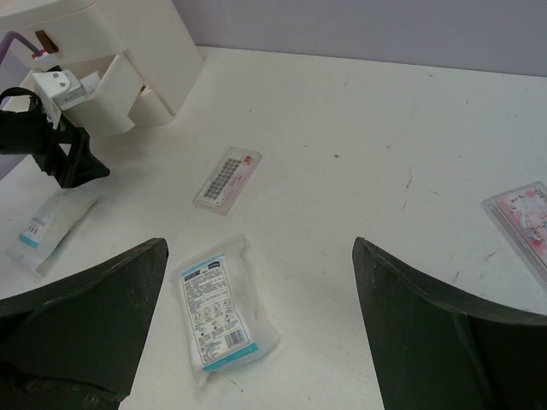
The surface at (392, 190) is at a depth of 43 centimetres.
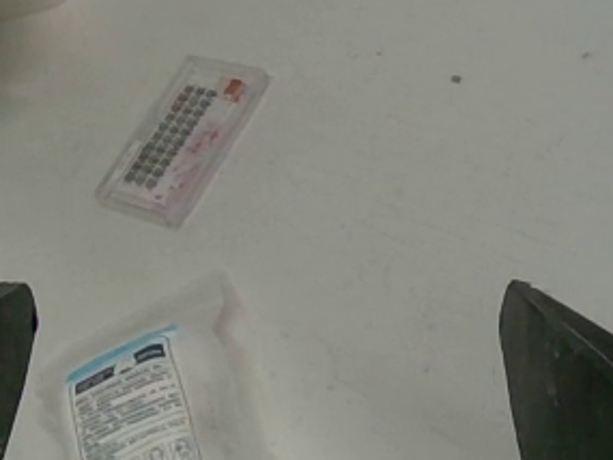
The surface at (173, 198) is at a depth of 51 centimetres.
